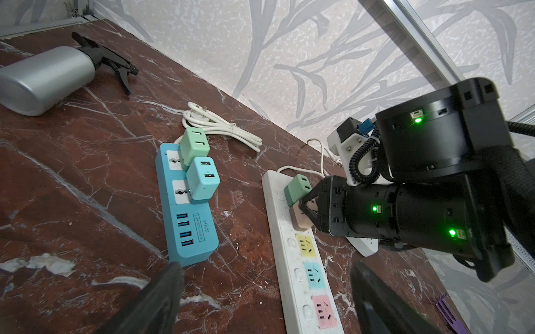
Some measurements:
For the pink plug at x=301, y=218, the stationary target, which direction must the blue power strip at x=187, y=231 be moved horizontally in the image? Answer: right
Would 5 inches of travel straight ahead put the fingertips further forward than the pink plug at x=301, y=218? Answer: Nope
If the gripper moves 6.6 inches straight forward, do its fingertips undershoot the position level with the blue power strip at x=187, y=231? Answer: Nope
